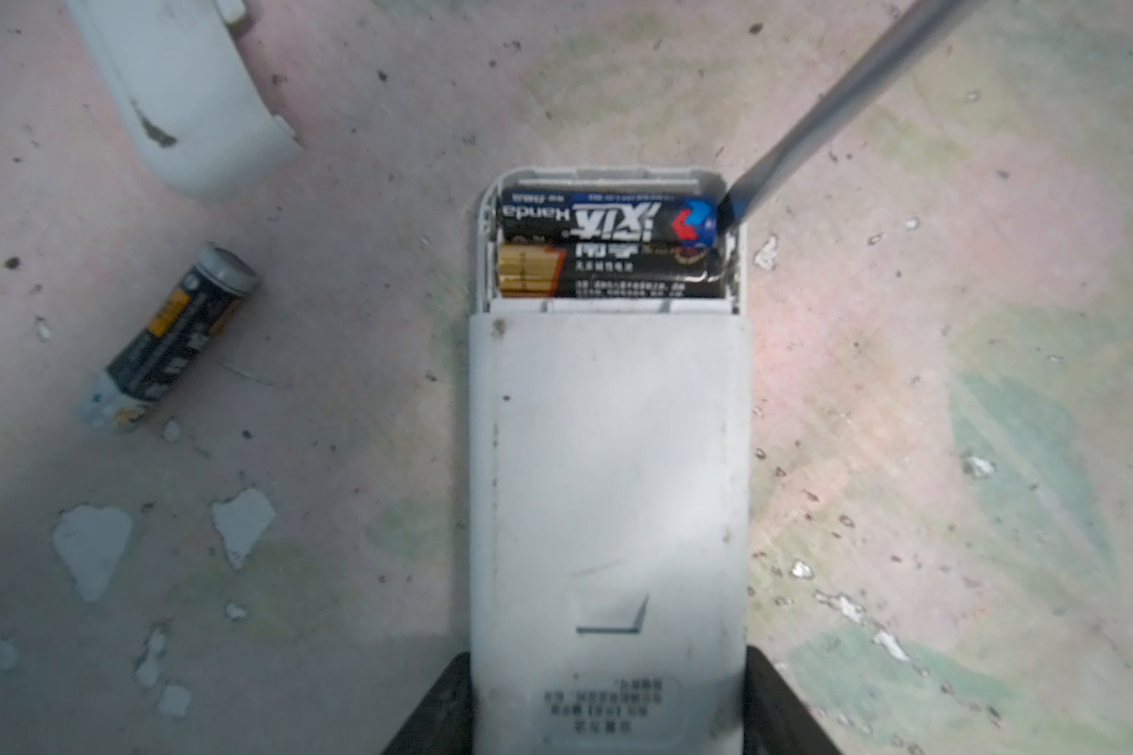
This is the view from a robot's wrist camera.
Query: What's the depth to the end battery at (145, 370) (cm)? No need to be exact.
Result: Its depth is about 9 cm.
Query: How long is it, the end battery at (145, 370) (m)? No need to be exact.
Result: Probably 0.04 m.
